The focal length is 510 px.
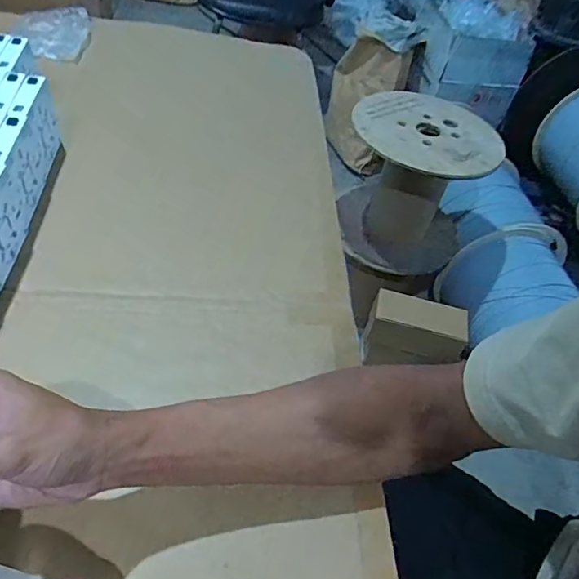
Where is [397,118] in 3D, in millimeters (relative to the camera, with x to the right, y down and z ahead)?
(244, -388, 1163)

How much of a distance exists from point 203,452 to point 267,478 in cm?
5.4

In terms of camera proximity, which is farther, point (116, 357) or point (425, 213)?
point (425, 213)

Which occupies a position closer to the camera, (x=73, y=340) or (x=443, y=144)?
(x=73, y=340)

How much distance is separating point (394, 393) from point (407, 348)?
2.705ft

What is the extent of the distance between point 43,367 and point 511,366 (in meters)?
0.374

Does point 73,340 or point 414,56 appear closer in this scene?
point 73,340

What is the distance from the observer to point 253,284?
538mm

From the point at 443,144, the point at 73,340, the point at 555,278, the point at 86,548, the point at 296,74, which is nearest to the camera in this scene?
the point at 86,548

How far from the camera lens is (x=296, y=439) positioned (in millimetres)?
363

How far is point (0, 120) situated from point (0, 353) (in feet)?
0.822

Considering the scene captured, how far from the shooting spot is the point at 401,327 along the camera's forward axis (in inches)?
45.06

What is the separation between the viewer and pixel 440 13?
184.7 cm

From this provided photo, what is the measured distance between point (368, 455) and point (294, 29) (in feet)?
7.150

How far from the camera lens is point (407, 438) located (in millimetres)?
380

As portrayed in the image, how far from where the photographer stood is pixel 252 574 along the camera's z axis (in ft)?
1.173

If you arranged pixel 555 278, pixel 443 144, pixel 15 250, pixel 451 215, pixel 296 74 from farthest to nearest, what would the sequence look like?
1. pixel 451 215
2. pixel 555 278
3. pixel 443 144
4. pixel 296 74
5. pixel 15 250

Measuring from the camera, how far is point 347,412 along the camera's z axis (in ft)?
1.223

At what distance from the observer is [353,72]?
1876mm

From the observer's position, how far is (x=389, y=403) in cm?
37.4

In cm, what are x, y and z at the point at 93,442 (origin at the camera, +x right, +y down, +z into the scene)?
(-11.7, 9.2, 30.9)

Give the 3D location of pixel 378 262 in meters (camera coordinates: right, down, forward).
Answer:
(0.217, -0.066, 1.250)

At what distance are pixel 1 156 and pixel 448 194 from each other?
1.173 metres
